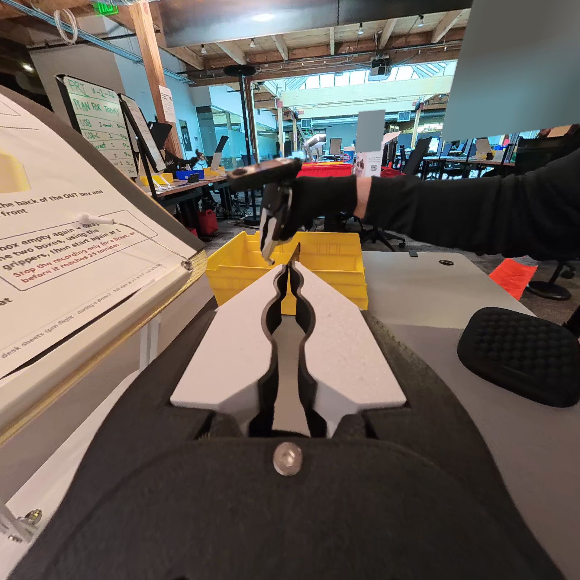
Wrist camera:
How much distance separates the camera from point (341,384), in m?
0.068

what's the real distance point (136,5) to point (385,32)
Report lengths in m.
4.492

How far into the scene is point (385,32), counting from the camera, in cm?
485.0

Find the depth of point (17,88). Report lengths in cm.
488.5

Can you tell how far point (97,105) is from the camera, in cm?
92.5

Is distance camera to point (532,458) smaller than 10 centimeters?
nope

